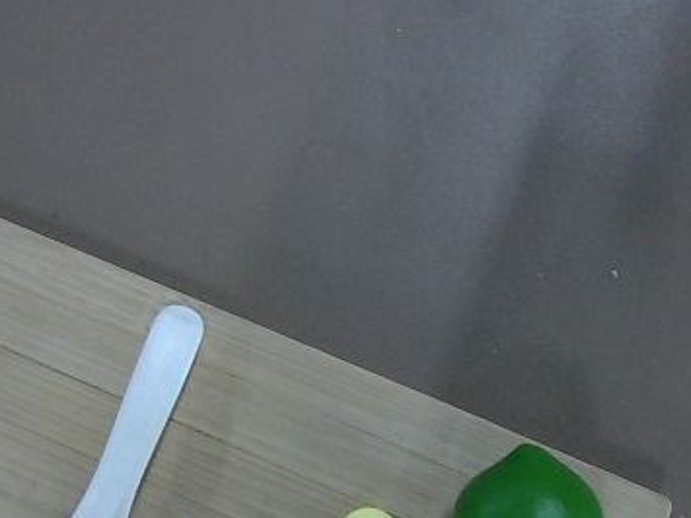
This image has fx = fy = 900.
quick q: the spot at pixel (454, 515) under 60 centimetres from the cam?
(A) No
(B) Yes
B
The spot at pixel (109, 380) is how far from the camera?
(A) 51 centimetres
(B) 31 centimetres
B
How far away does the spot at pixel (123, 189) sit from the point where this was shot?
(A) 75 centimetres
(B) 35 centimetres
B
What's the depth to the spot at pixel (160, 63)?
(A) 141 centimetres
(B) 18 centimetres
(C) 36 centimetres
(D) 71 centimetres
C
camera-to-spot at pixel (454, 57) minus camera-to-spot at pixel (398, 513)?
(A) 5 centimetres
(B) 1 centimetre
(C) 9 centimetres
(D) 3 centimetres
A
